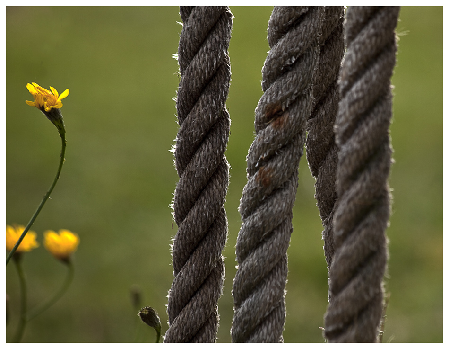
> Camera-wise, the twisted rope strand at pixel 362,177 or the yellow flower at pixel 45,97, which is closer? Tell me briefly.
The twisted rope strand, it seems.
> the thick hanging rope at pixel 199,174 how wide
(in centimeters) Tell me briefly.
Best guess: 2.7 centimeters.
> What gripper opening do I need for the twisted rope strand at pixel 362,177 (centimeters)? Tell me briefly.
Just about 2.3 centimeters.
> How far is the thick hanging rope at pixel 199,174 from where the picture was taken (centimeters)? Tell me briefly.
36.2 centimeters.
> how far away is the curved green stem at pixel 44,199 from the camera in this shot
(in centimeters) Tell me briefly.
It's 39.4 centimeters away.
